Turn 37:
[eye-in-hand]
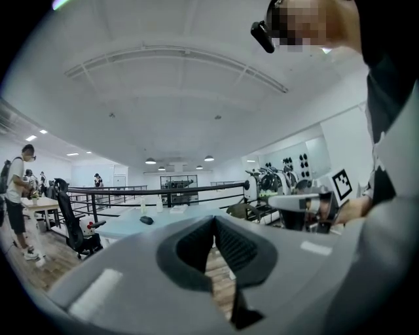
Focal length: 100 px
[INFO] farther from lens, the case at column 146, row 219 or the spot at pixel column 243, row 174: The spot at pixel column 243, row 174
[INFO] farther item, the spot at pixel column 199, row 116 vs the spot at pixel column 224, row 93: The spot at pixel column 199, row 116
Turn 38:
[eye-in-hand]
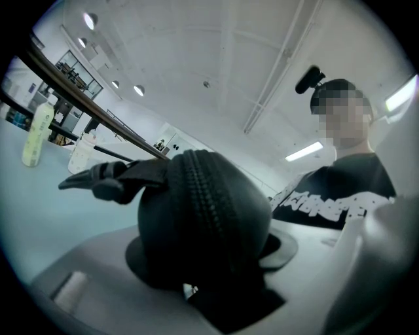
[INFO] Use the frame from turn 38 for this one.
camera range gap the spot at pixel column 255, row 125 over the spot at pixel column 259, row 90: 3.0 ft
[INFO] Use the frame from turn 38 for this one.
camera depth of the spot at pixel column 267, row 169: 11.0 ft
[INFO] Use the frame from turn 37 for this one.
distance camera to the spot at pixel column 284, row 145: 12.8 ft
